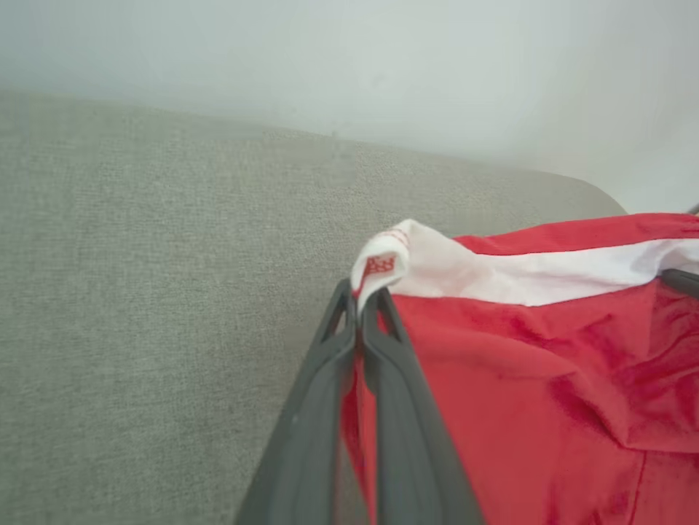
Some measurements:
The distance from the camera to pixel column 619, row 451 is 210 millimeters.
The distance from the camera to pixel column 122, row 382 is 146 millimeters.
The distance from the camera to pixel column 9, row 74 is 329 millimeters.
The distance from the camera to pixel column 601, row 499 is 191 millimeters.
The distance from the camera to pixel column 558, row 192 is 441 millimeters.
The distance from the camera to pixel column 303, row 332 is 188 millimeters.
